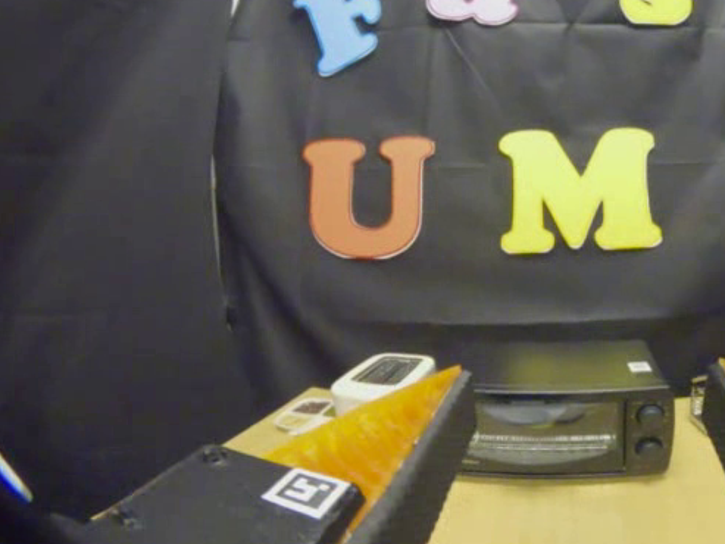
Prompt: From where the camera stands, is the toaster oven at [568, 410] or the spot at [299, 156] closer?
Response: The toaster oven at [568, 410] sits closer.

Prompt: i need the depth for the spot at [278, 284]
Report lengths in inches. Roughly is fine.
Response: 46 in.

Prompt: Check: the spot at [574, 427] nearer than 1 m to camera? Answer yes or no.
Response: Yes

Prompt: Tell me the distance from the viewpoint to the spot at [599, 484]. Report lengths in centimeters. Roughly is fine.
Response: Approximately 57 cm.

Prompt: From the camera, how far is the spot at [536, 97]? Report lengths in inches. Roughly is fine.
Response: 39 in from the camera.

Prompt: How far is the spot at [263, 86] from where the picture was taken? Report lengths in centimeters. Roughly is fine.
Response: It's about 120 cm away.

